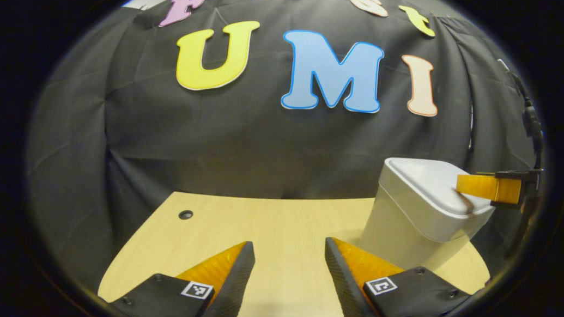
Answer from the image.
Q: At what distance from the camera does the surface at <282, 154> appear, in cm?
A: 75.7cm.
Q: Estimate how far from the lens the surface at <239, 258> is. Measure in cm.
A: 11.2cm.
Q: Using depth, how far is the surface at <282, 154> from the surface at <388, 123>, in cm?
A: 53.1cm.
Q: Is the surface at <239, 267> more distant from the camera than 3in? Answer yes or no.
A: Yes.
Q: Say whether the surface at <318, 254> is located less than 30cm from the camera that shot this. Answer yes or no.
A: No.
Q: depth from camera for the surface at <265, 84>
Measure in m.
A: 0.658m.
